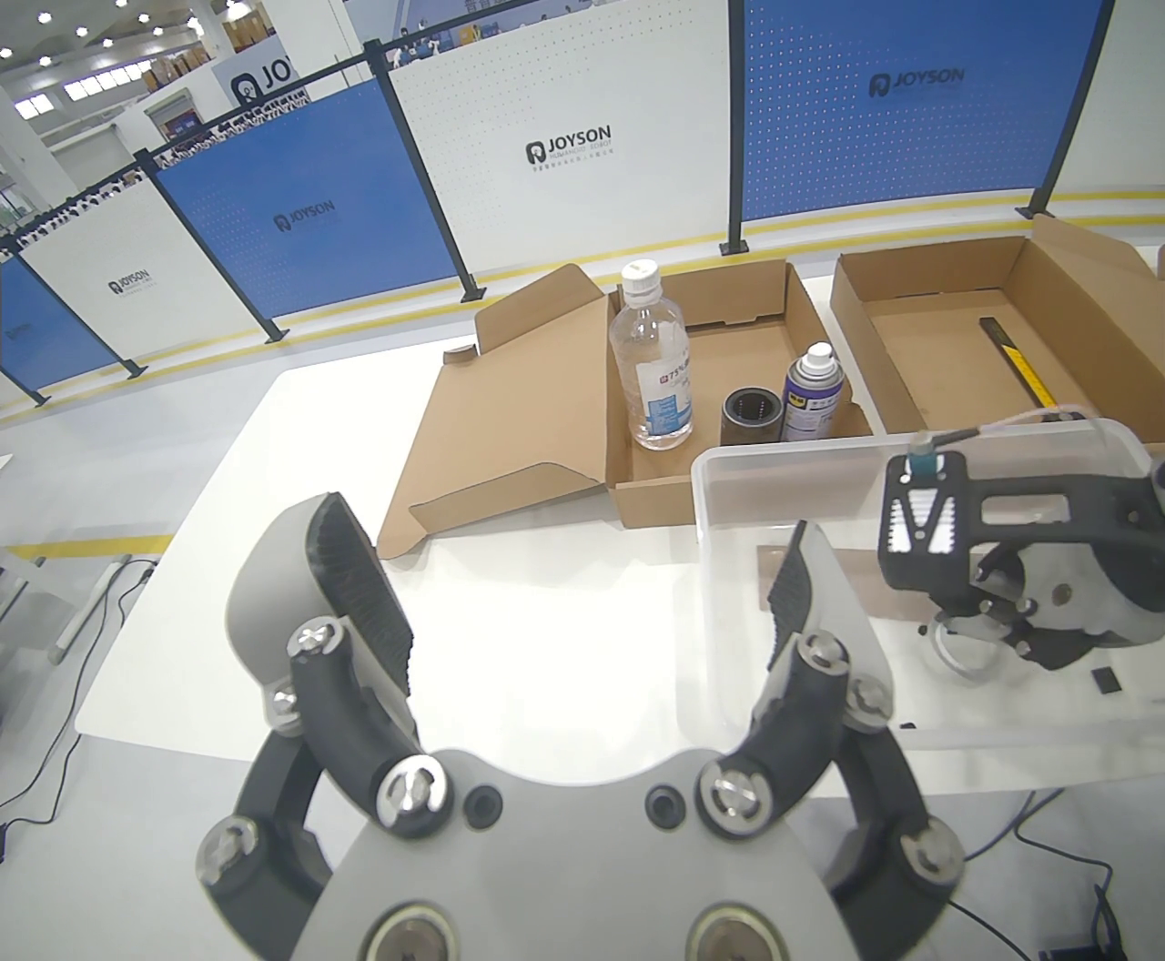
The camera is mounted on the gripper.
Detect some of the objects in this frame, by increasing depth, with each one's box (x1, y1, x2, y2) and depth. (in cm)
white ring: [927, 620, 1007, 683], 29.3 cm
spray can: [781, 341, 845, 440], 34.3 cm
clear plastic bin: [680, 420, 1165, 748], 35.4 cm
clear plastic bottle: [610, 259, 693, 450], 35.8 cm
black cylinder: [720, 387, 784, 446], 39.1 cm
yellow utility knife: [979, 317, 1056, 408], 39.8 cm
open cardboard box: [377, 259, 826, 559], 47.4 cm

